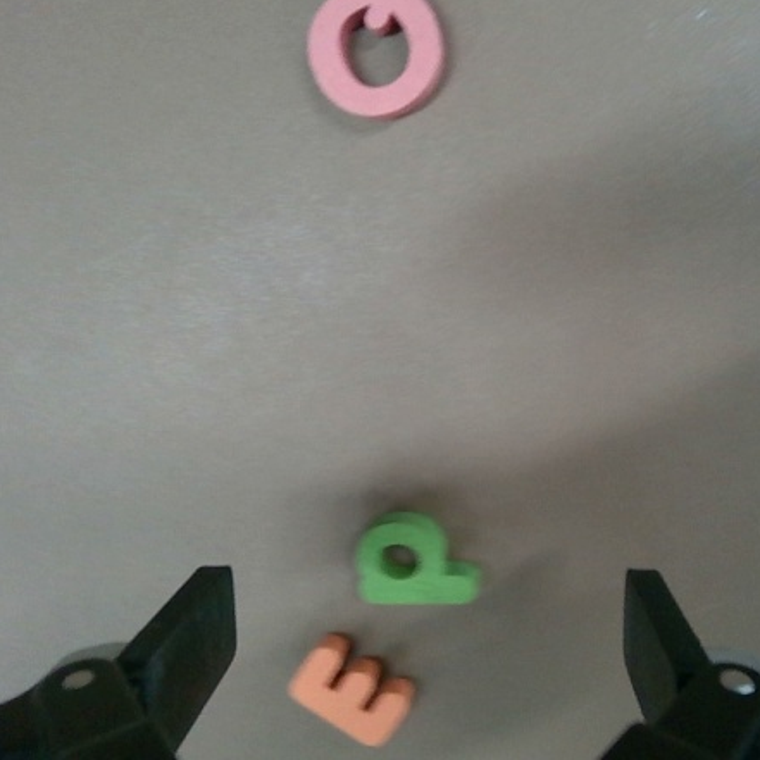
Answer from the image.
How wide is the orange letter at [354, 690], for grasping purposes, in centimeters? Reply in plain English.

From the image, the width of the orange letter at [354, 690] is estimated at 2.2 centimetres.

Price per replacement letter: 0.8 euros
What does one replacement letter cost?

One replacement letter costs 0.8 euros.

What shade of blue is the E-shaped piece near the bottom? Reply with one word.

Orange

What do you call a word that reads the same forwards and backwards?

A palindrome

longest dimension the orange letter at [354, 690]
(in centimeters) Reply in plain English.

The longest side of the orange letter at [354, 690] is approximately 3.3 centimetres.

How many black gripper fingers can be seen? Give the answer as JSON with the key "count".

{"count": 2}

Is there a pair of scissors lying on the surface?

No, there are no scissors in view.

